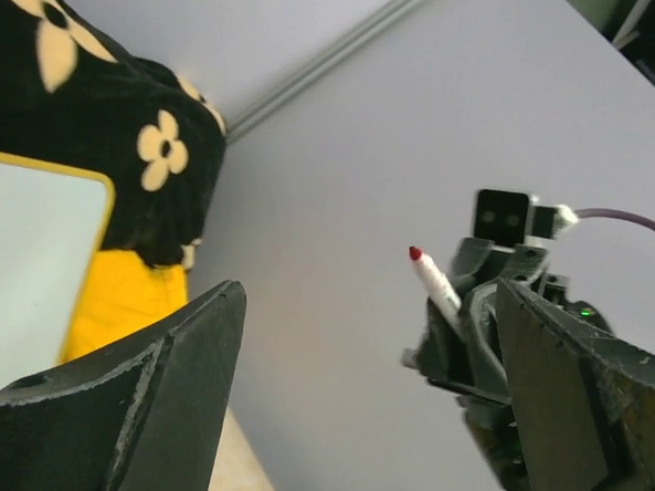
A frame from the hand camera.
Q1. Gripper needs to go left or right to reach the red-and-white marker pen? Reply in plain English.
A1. My answer: right.

